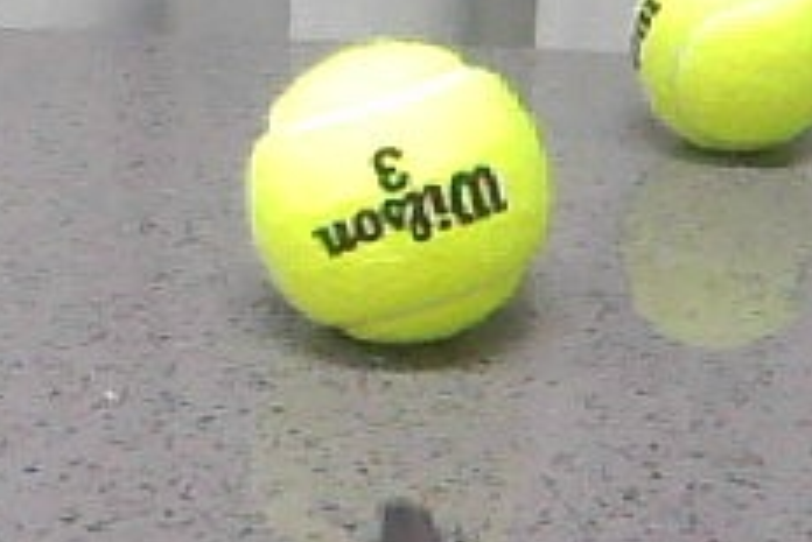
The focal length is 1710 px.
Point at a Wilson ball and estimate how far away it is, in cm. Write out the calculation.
Pixel: (404, 187)
Edge pixels: (250, 192), (551, 192)
Size in pixels = 551 - 250 = 301 px
Actual size: about 6.5 cm
Depth = focal length * actual size / size in pixels = 1710 * 6.5 / 301 = 36.9 cm
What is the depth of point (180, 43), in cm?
64.7
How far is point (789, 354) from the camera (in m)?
0.388
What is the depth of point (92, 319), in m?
0.401
